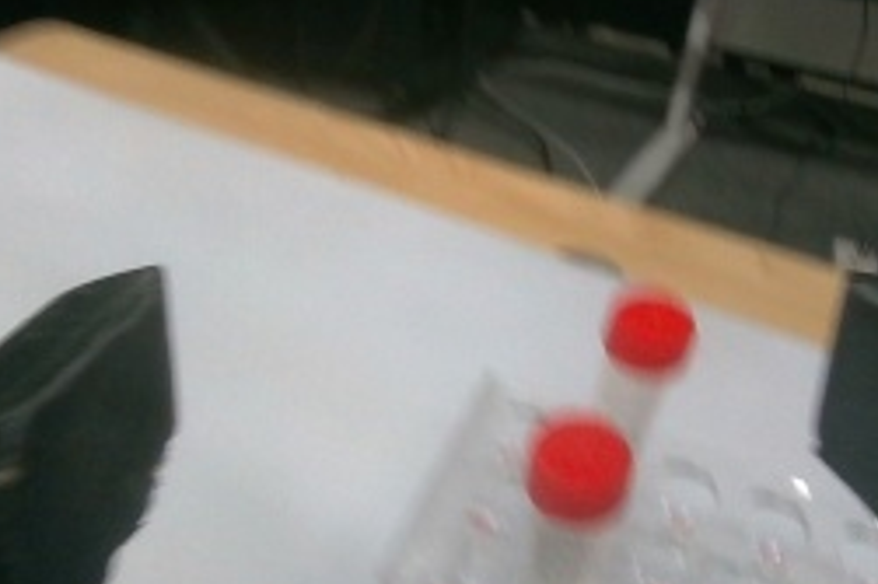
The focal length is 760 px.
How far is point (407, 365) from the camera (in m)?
0.345
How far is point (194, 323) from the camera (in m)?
0.363
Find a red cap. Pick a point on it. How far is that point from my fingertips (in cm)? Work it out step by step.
Where the fingertips would meet: pixel (478, 309), depth ≈ 11.2 cm
Red cap: pixel (582, 449), depth ≈ 15.2 cm
Forward = object depth - fingertip depth = 15.2 - 11.2 = 4.0 cm
Right of the fingertips ≈ 2.4 cm
Down from the fingertips ≈ 3.0 cm
Distance = sqrt(forward^2 + right^2 + down^2) = sqrt(4.0^2 + 2.4^2 + 3.0^2) = 5.5 cm
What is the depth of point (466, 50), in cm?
176.6
